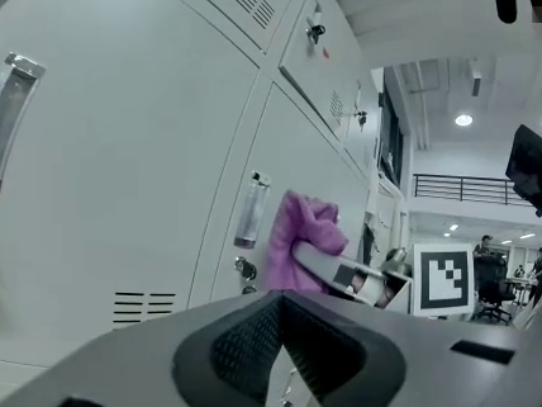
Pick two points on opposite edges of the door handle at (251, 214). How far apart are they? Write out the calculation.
Actual size ~ 10.8 cm
Edges: (243, 248), (262, 175)
Size in pixels = sqrt((262 - 243)**2 + (248 - 175)**2) = 75 px
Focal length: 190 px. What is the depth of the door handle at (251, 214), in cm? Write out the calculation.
Distance = focal length * actual size / size in pixels = 190 * 10.8 / 75 = 27.4 cm
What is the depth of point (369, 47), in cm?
129.9
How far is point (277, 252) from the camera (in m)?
0.210
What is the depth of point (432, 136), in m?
5.173
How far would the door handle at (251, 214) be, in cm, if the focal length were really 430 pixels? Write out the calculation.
Distance = focal length * actual size / size in pixels = 430 * 10.8 / 75 = 61.9 cm
